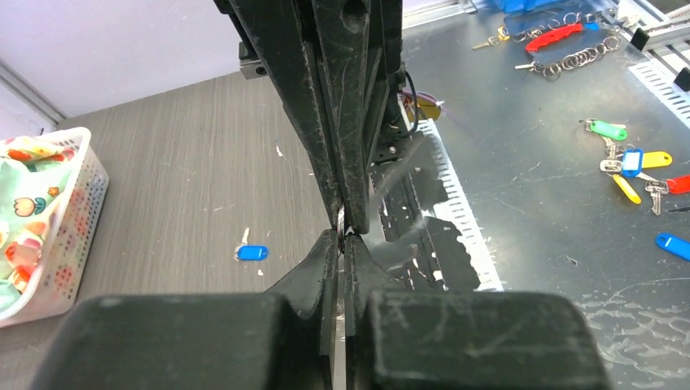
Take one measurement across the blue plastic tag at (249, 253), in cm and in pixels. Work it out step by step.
Actual size ≈ 5.0 cm
Opposite edges: (237, 253), (268, 253)
Size in pixels = 268 - 237 = 31 px
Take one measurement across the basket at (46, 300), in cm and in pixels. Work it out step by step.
Actual size ≈ 32.5 cm
Opposite edges: (39, 317), (80, 128)
Size in pixels = sqrt((80 - 39)^2 + (317 - 128)^2) = 193 px
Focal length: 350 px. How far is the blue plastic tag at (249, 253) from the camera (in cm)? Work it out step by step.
Depth = focal length * actual size / size in pixels = 350 * 5.0 / 31 = 56.5 cm
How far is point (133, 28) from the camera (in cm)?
73.0
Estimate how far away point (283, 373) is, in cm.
4.4
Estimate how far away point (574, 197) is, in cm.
48.3
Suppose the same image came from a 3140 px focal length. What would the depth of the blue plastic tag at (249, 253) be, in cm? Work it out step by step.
Depth = focal length * actual size / size in pixels = 3140 * 5.0 / 31 = 506.5 cm
